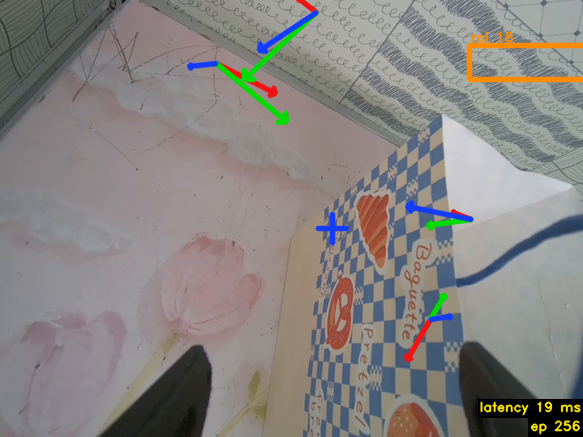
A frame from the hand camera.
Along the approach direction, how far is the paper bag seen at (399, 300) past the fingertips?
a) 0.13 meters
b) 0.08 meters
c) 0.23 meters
b
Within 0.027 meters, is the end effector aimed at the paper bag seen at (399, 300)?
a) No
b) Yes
a
